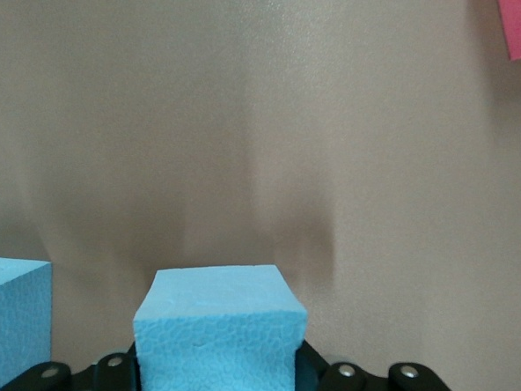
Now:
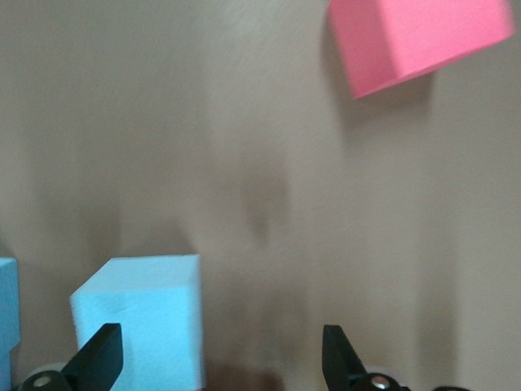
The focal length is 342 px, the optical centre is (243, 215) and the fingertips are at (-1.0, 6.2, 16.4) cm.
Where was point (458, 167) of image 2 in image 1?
out of view
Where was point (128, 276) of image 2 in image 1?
[202, 294]
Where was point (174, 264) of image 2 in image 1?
[255, 275]
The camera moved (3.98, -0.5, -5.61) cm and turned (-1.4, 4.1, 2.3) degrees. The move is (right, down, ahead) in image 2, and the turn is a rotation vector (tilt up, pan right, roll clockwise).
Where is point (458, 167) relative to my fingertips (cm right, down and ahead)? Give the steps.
Match in image 1: out of view, so can't triangulate
Estimated depth ≈ 23.8 cm
Right of the camera = (x − centre x) × depth / focal length = (458 − 243) × 23.8 / 342 = 15.0 cm
Down from the camera = (y − centre y) × depth / focal length = (167 − 215) × 23.8 / 342 = -3.3 cm
From the fingertips = (right, down, depth) − fingertips = (15.0, -3.3, 23.8) − (-1.0, 6.2, 16.4) = (16.0, -9.5, 7.4) cm
If I closed now, would that point be between the fingertips? no
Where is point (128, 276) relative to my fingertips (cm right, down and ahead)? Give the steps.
Match in image 1: (202, 294)
Lens distortion: small
Without the rotation = (202, 294) rotated by (1.4, -4.1, -2.3) degrees = (180, 288)
Disparity in x = 180 − 128 = 52 px
Pixels from centre = 180 − 243 = -63 px
Depth = (focal length × move right − pixels from centre × move ahead) / disparity = (342 × 3.98 − (-63) × (-5.61)) / 52 = (1361.16 − 353.43) / 52 = 1007.73 / 52 = 19.4 cm
Right of the camera = (x − centre x) × depth / focal length = (128 − 243) × 19.4 / 342 = -6.5 cm
Down from the camera = (y − centre y) × depth / focal length = (276 − 215) × 19.4 / 342 = 3.5 cm
From the fingertips = (right, down, depth) − fingertips = (-6.5, 3.5, 19.4) − (-1.0, 6.2, 16.4) = (-5.5, -2.7, 3.0) cm
If I closed now, would that point be between the fingertips? no
